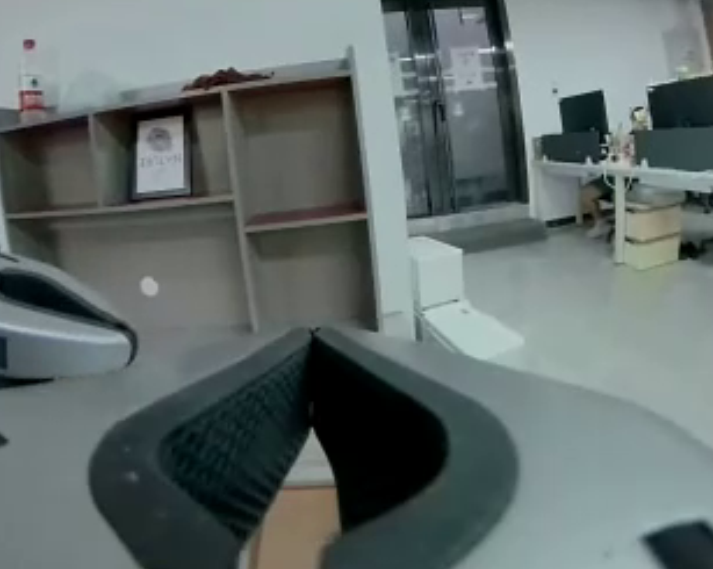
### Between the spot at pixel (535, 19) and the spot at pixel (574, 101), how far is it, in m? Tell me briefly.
Roughly 1.23 m.

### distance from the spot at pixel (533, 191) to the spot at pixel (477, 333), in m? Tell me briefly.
Just about 2.65 m.

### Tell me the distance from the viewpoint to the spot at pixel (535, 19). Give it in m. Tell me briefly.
Estimated at 2.92 m.

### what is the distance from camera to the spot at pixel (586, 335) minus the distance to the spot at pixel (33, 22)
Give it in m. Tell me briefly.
1.38 m farther.

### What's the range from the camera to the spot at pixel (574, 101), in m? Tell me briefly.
Maybe 2.64 m.

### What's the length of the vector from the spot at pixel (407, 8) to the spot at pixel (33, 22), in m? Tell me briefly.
3.48 m or so.

